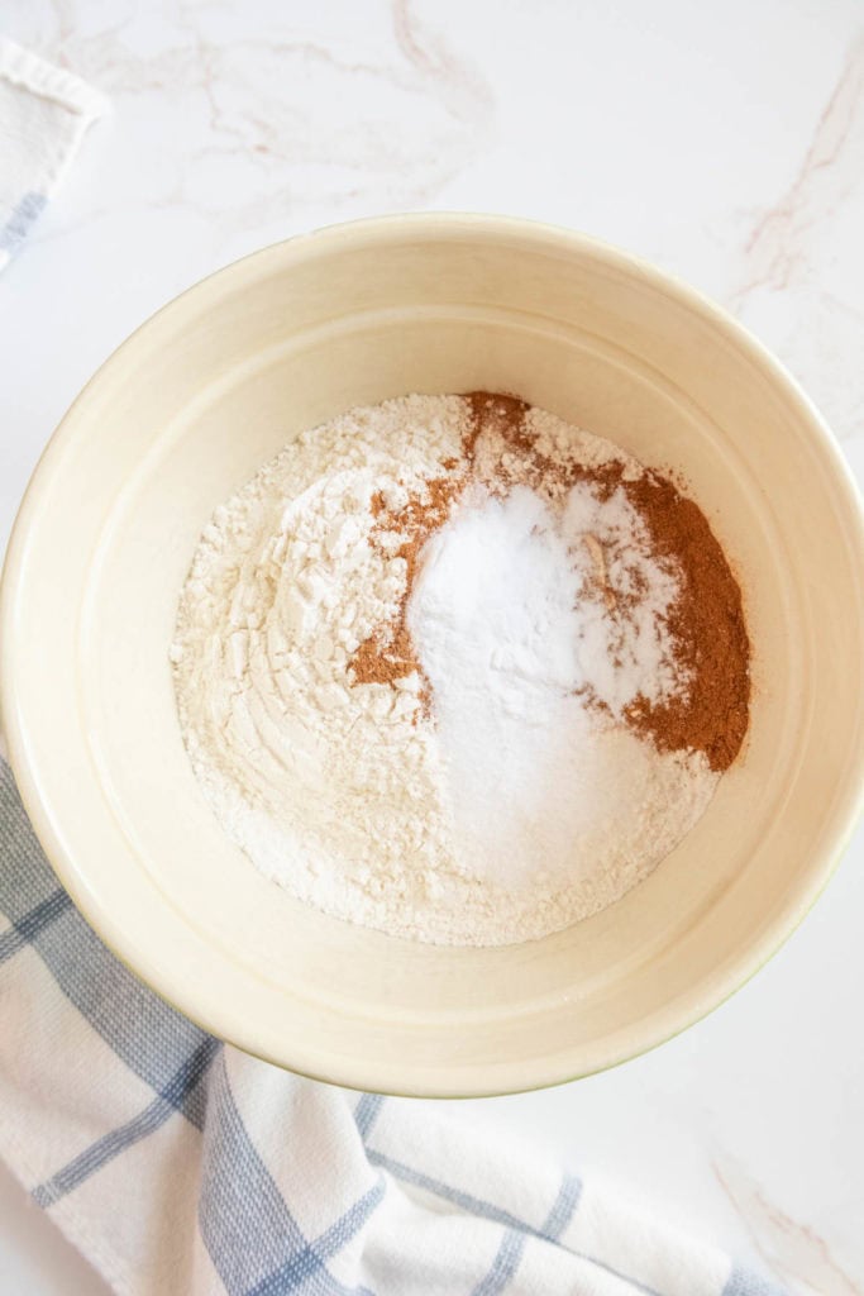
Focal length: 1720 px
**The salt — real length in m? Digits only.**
0.099

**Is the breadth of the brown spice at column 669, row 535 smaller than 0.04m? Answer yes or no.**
no

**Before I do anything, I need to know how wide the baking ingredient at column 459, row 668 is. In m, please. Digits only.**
0.150

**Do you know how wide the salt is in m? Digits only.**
0.067

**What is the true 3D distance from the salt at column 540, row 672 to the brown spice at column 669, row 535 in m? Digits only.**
0.053

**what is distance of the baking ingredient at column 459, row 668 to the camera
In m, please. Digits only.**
0.447

